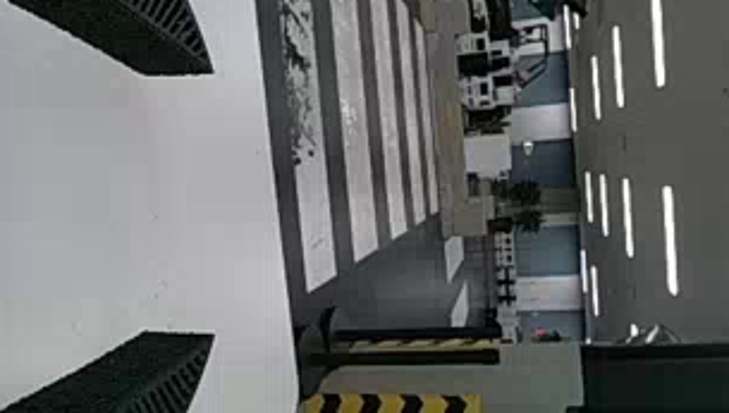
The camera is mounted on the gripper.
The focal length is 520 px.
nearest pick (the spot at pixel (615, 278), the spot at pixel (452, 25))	The spot at pixel (452, 25).
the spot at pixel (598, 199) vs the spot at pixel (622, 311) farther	The spot at pixel (598, 199).
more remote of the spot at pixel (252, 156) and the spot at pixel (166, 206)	The spot at pixel (252, 156).
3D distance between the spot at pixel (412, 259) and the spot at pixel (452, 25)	3.37m.
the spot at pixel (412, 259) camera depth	4.76m.
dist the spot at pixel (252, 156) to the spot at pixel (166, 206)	0.16m.
